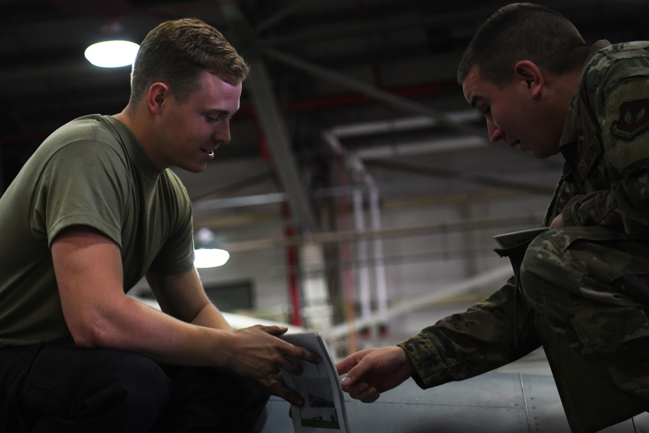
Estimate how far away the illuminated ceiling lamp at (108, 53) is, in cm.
407.4
